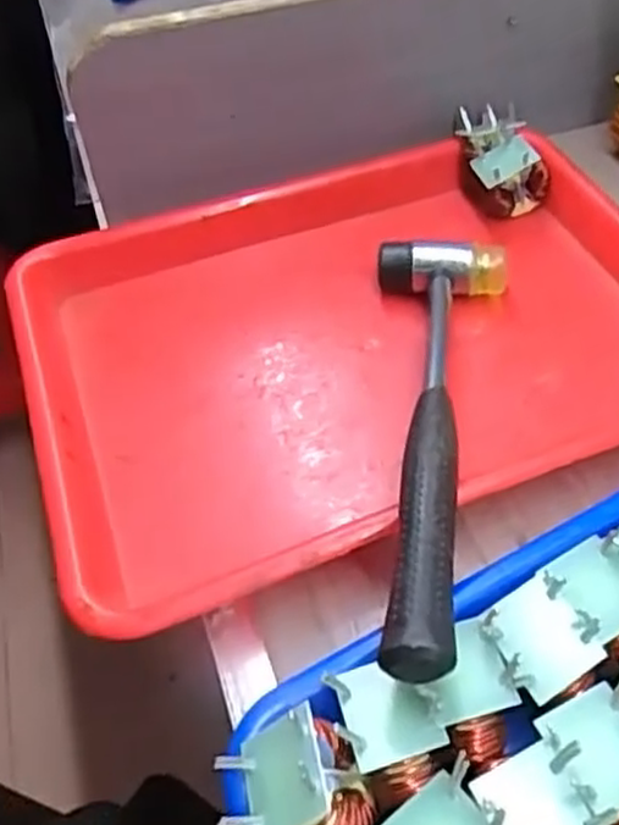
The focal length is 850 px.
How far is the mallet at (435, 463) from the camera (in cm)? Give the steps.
Edges: (440, 242), (440, 677)
Real span ≈ 18.8 cm
Span in the image = 677 - 242 = 435 px
Distance from the camera = focal length · real span / span in the image = 850 · 18.8 / 435 = 36.7 cm
